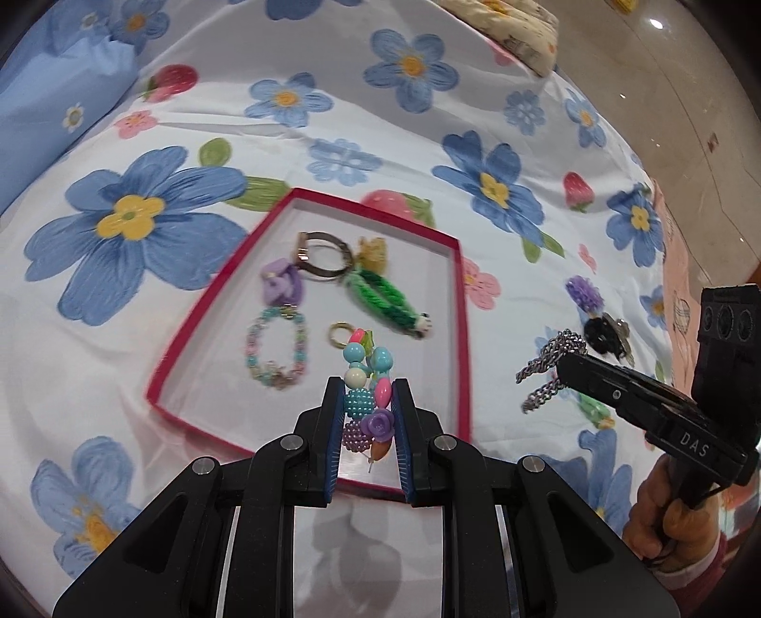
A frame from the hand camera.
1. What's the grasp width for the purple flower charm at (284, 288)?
Approximately 3 cm
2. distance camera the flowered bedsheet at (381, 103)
Approximately 42 cm
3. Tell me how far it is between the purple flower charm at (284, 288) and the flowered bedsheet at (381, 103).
Approximately 40 cm
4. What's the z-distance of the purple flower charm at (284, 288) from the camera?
Approximately 24 cm
